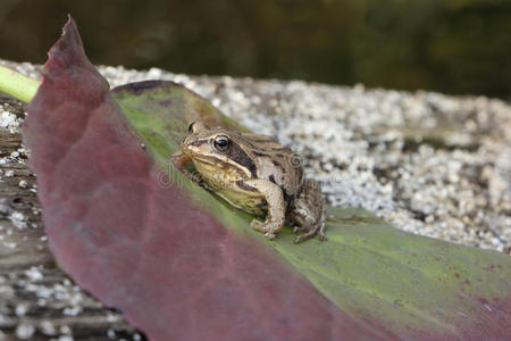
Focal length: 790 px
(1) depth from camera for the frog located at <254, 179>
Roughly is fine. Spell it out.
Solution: twenty-one centimetres
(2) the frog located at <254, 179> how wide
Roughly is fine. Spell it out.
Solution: two centimetres
